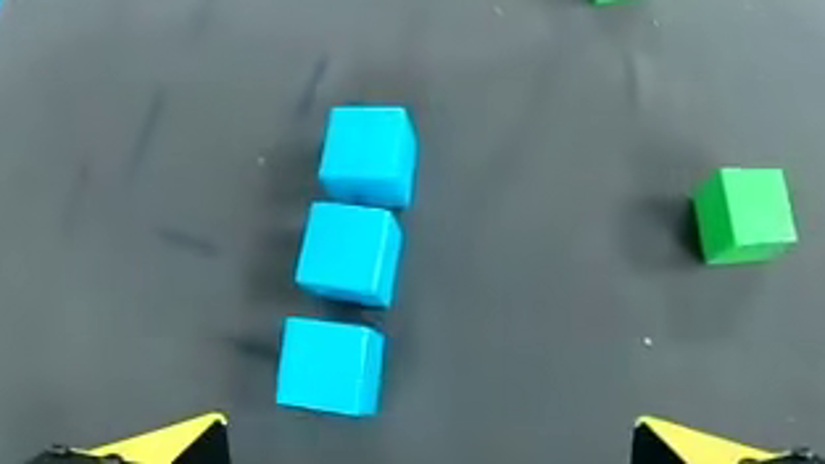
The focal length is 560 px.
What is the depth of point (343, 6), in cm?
26.6
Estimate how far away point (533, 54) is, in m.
0.245
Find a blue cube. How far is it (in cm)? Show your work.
Position in the image: (330, 362)
Endpoints: (325, 412), (336, 323)
Size in pixels = sqrt((336 - 325)^2 + (412 - 323)^2) = 90 px
True size ≈ 3.1 cm
Depth = focal length * true size / size in pixels = 560 * 3.1 / 90 = 19.3 cm
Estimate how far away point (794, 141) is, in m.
0.219
